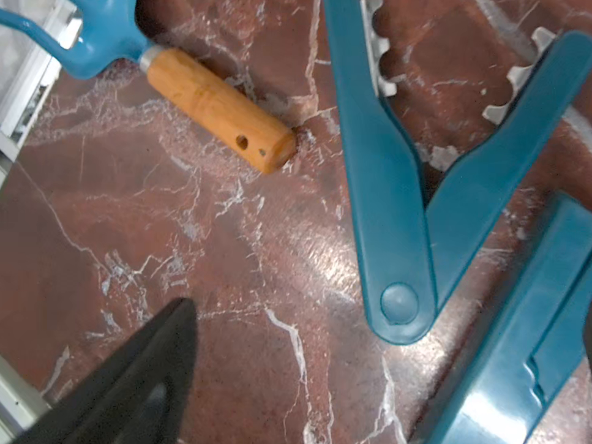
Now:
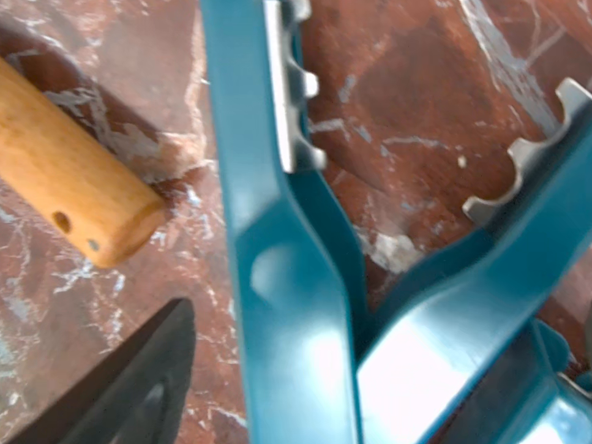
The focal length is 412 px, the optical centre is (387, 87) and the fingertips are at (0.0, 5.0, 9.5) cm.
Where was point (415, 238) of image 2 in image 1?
[458, 146]
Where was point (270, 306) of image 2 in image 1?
[372, 175]
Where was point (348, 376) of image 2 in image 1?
[420, 219]
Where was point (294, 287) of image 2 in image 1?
[385, 162]
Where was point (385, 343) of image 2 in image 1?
[440, 190]
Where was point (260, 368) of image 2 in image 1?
[366, 217]
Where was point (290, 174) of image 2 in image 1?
[379, 98]
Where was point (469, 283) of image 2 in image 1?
[490, 148]
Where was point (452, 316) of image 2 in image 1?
[480, 171]
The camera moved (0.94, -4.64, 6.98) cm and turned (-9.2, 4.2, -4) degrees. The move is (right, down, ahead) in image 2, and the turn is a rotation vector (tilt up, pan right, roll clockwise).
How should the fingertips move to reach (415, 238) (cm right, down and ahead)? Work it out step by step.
In image 1: (458, 146)
Lens distortion: small
With the camera's turn undone = (458, 146) rotated by (9.2, -4.2, 4) degrees = (425, 83)
Disparity in y = 83 − 238 = -155 px
Pixels from centre = 83 − 87 = -4 px
Depth = (focal length × move down − pixels from centre × move ahead) ÷ disparity = (412 × (-4.64) − (-4) × 6.98) ÷ (-155) = (-1911.68 − (-27.92)) ÷ (-155) = -1883.76 ÷ (-155) = 12.2 cm
Right of the camera ≈ 0.8 cm
Down from the camera ≈ 4.1 cm
Offset = (right, down, depth) − fingertips = (0.8, 4.1, 12.2) − (0.0, 5.0, 9.5) = (0.8, -0.9, 2.7) cm
Would the fingertips close on that exact spot? no
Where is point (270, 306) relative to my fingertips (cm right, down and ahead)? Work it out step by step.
In image 1: (372, 175)
Lens distortion: small
With the camera's turn undone = (372, 175) rotated by (9.2, -4.2, 4) degrees = (338, 106)
Disparity in y = 106 − 306 = -200 px
Pixels from centre = 106 − 87 = 19 px
Depth = (focal length × move down − pixels from centre × move ahead) ÷ disparity = (412 × (-4.64) − 19 × 6.98) ÷ (-200) = (-1911.68 − 132.62) ÷ (-200) = -2044.3 ÷ (-200) = 10.2 cm
Right of the camera ≈ -2.9 cm
Down from the camera ≈ 5.1 cm
Offset = (right, down, depth) − fingertips = (-2.9, 5.1, 10.2) − (0.0, 5.0, 9.5) = (-2.9, 0.1, 0.7) cm
Would the fingertips close on that exact spot? maybe
